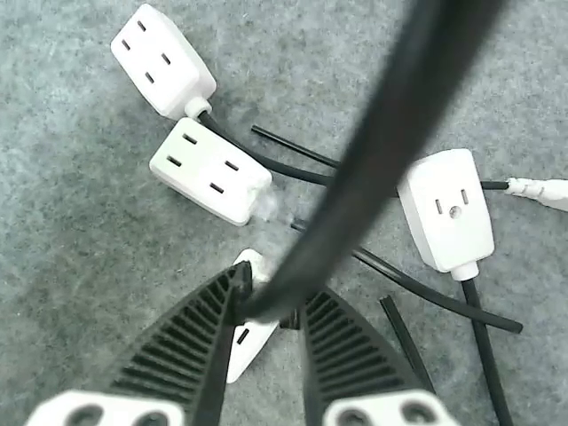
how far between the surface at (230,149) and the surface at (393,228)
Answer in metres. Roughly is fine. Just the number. 0.09
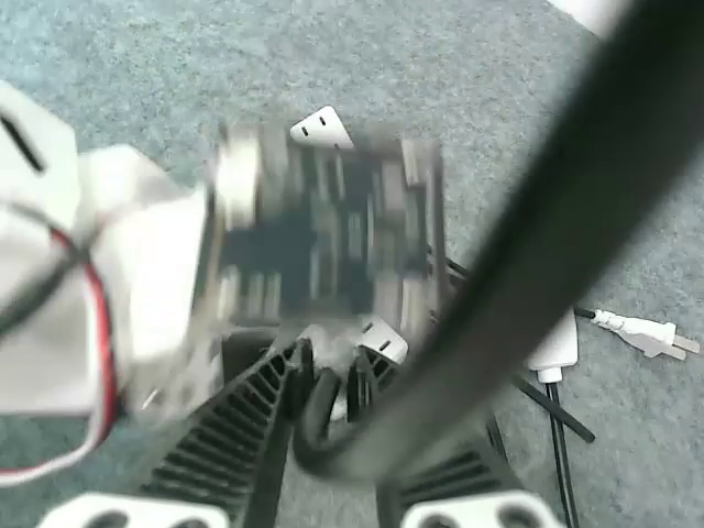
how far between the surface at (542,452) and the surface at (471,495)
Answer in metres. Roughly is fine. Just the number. 0.19
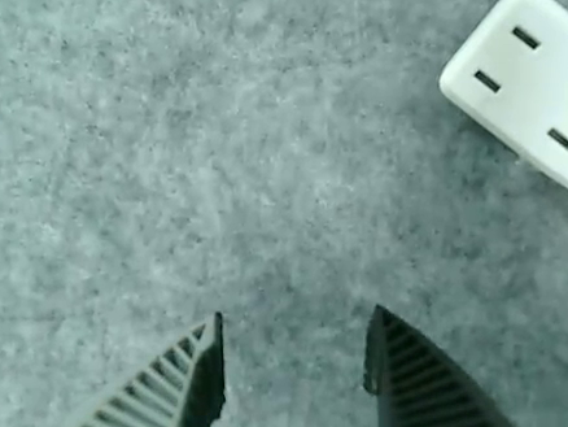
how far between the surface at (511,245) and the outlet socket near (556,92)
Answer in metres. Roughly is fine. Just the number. 0.04
